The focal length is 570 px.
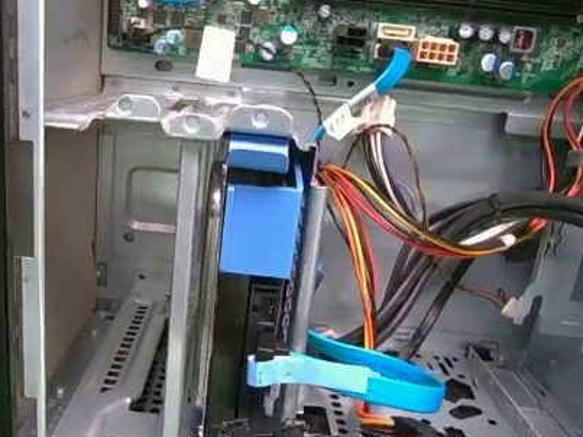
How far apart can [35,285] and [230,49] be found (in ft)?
0.427

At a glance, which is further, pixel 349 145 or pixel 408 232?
pixel 349 145

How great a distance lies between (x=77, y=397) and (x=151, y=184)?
134 mm

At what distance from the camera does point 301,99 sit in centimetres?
30.4

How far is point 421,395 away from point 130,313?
0.178m

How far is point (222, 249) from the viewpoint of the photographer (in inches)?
6.41

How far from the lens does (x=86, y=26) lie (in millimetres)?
257

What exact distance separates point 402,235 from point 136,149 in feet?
0.489

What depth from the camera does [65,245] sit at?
0.253 m

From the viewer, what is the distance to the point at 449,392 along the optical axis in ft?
1.004

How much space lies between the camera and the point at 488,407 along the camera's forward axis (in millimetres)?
298

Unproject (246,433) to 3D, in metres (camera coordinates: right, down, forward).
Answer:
(-0.012, 0.057, 0.149)

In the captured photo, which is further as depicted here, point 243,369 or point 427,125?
point 427,125

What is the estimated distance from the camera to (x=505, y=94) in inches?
12.31

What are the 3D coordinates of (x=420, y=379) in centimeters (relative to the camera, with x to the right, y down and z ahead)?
(4.3, 5.4, 19.5)

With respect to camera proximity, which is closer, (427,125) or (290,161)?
(290,161)

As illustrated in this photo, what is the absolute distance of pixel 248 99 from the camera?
0.987 ft
